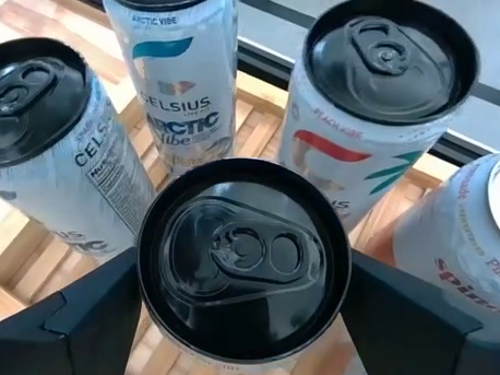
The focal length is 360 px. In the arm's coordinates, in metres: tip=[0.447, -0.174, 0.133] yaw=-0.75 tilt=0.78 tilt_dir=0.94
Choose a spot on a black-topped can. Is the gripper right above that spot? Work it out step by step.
Black-topped can: pixel (149, 257)
Spot straight below the gripper: (242, 260)
Offset right in the image ≈ -0.026 m
Offset up in the image ≈ -0.003 m
Image right, in the arm's axes = (cos(yaw), sin(yaw)) = (cos(-0.75), sin(-0.75)) = (0.732, -0.682)
Image up, in the arm's axes = (-sin(yaw), cos(yaw)) = (0.682, 0.732)
Move = offset right · image right + offset up · image up = -0.026 · (0.732, -0.682) + (-0.003) · (0.682, 0.732) = (-0.021, 0.016) m
Target = tip + move = (0.447, -0.174) + (-0.021, 0.016) = (0.426, -0.158) m
Distance to move = √((-0.021)² + 0.016²) = 0.026 m
Lined up (within 0.02 m)? 0.026 ≥ 0.02, so no
